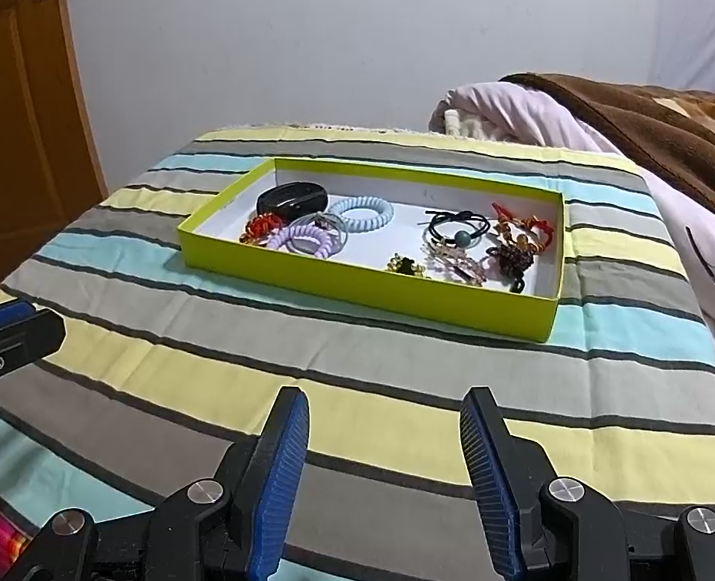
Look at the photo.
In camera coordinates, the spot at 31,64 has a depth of 0.83 meters.
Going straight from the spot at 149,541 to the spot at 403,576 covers 0.14 meters.
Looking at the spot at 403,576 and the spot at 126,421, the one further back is the spot at 126,421.
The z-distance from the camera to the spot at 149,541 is 0.06 meters.
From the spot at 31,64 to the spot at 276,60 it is 0.71 meters.
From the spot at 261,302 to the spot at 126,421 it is 0.12 meters.
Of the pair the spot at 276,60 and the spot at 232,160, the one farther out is the spot at 276,60.
